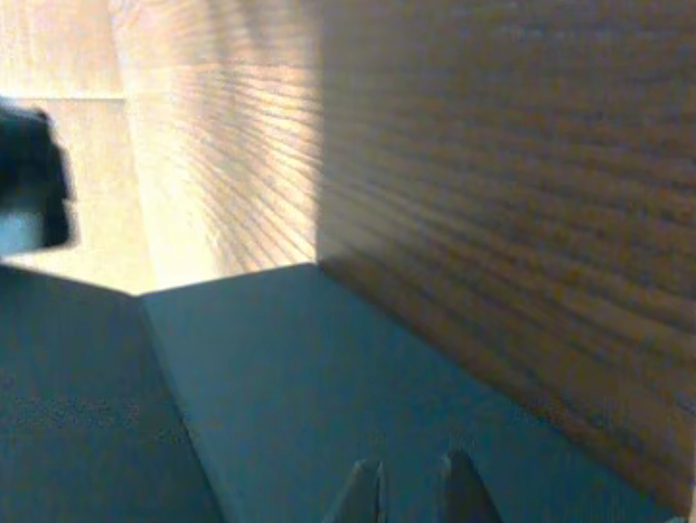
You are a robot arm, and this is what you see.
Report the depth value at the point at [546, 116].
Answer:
13.6 cm.
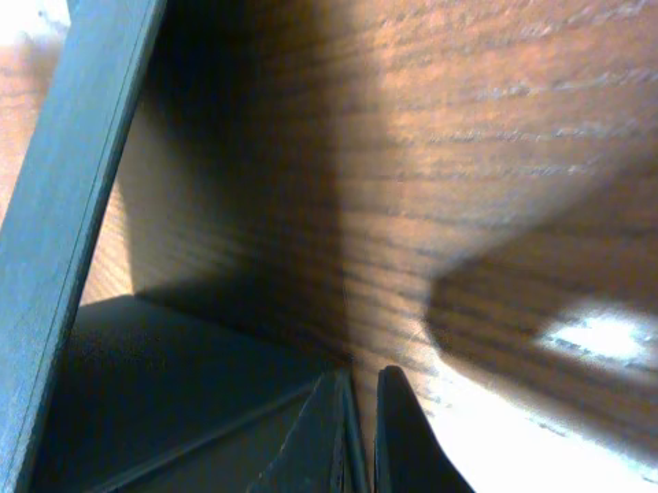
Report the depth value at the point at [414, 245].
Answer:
9.8 cm.
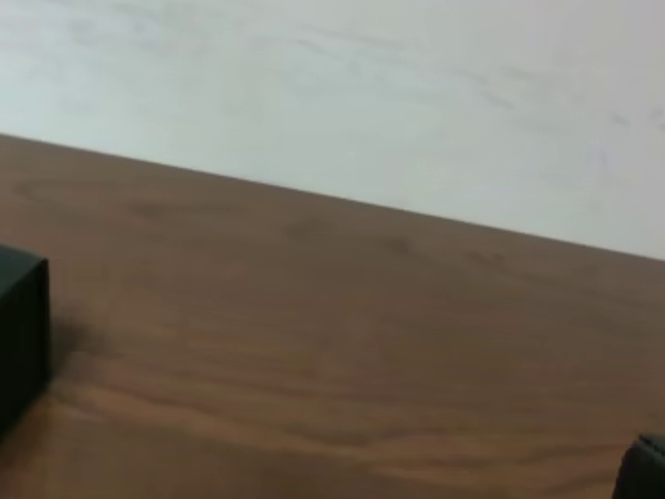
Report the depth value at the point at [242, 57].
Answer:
55.3 cm.
